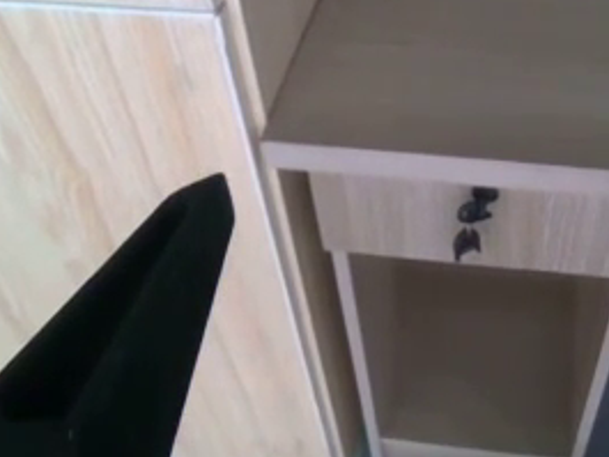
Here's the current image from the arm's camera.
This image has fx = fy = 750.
In this image, which is closer: point (479, 3) or point (419, 354)?

That's point (479, 3).

In this image, which is closer: point (10, 198) or point (175, 10)?

That's point (175, 10).

In this image, which is closer: point (1, 138) or point (538, 336)?

That's point (1, 138).

If I'm looking through this camera, how far away is point (430, 249)?

Estimated at 23.8 inches.

